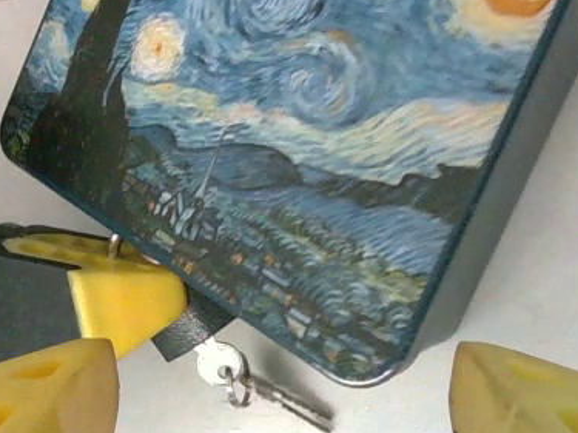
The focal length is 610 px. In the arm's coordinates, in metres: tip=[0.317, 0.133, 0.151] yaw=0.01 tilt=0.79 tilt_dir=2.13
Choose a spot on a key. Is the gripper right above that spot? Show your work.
Key: pixel (218, 364)
Going straight down, the gripper lands at: (400, 333)
Offset right in the image: about -0.089 m
Offset up in the image: about -0.022 m
Image right, in the arm's axes = (cos(yaw), sin(yaw)) = (cos(0.01), sin(0.01)) = (1.000, 0.010)
Image up, in the arm's axes = (-sin(yaw), cos(yaw)) = (-0.010, 1.000)
Move = offset right * image right + offset up * image up = -0.089 * (1.000, 0.010) + (-0.022) * (-0.010, 1.000) = (-0.089, -0.023) m
Target = tip + move = (0.317, 0.133) + (-0.089, -0.023) = (0.228, 0.110) m
Length of the move = sqrt((-0.089)^2 + (-0.023)^2) = 0.092 m
Lined up (within 0.02 m)? 0.092 >= 0.02, so no
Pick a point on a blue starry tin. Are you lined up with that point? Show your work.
Blue starry tin: pixel (310, 91)
Going straight down, the gripper lands at: (400, 333)
Offset right in the image: about -0.024 m
Offset up in the image: about 0.064 m
Image right, in the arm's axes = (cos(yaw), sin(yaw)) = (cos(0.01), sin(0.01)) = (1.000, 0.010)
Image up, in the arm's axes = (-sin(yaw), cos(yaw)) = (-0.010, 1.000)
Move = offset right * image right + offset up * image up = -0.024 * (1.000, 0.010) + 0.064 * (-0.010, 1.000) = (-0.025, 0.064) m
Target = tip + move = (0.317, 0.133) + (-0.025, 0.064) = (0.292, 0.197) m
Length of the move = sqrt((-0.025)^2 + 0.064^2) = 0.069 m
Lined up (within 0.02 m)? 0.069 >= 0.02, so no
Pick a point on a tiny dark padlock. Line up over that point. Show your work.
Tiny dark padlock: pixel (179, 327)
Going straight down, the gripper lands at: (400, 333)
Offset right in the image: about -0.087 m
Offset up in the image: about -0.006 m
Image right, in the arm's axes = (cos(yaw), sin(yaw)) = (cos(0.01), sin(0.01)) = (1.000, 0.010)
Image up, in the arm's axes = (-sin(yaw), cos(yaw)) = (-0.010, 1.000)
Move = offset right * image right + offset up * image up = -0.087 * (1.000, 0.010) + (-0.006) * (-0.010, 1.000) = (-0.087, -0.007) m
Target = tip + move = (0.317, 0.133) + (-0.087, -0.007) = (0.230, 0.126) m
Length of the move = sqrt((-0.087)^2 + (-0.007)^2) = 0.087 m
Already lined up (within 0.02 m)? 0.087 >= 0.02, so no
